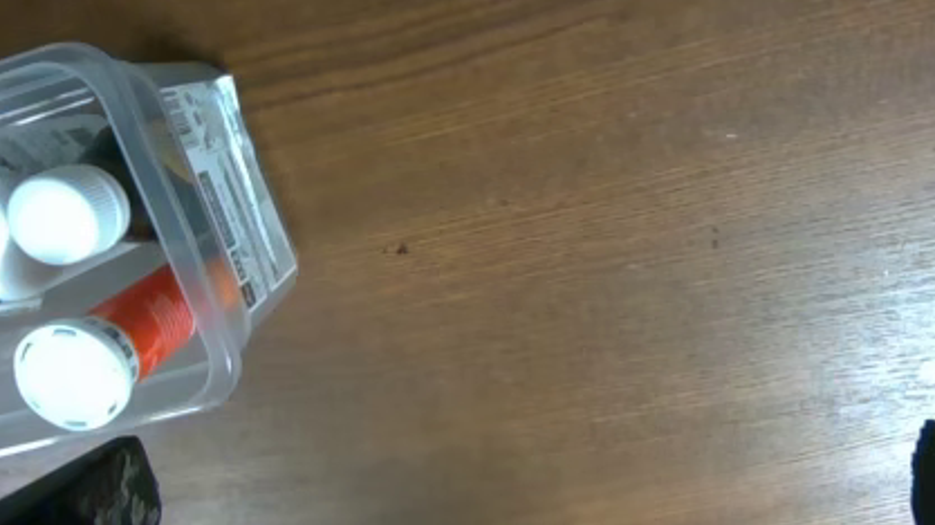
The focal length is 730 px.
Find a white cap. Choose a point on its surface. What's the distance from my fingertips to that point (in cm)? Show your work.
Where the fingertips would meet: pixel (503, 477), depth ≈ 9.5 cm
White cap: pixel (70, 209), depth ≈ 22.2 cm
Ahead = object depth − fingertip depth = 22.2 − 9.5 = 12.7 cm
Right of the fingertips ≈ -13.3 cm
Down from the fingertips ≈ -3.5 cm
Distance = √(ahead² + right² + down²) = √(12.7² + (-13.3)² + (-3.5)²) = 18.7 cm
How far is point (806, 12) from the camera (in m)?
0.294
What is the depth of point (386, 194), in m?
0.333
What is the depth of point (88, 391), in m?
0.213
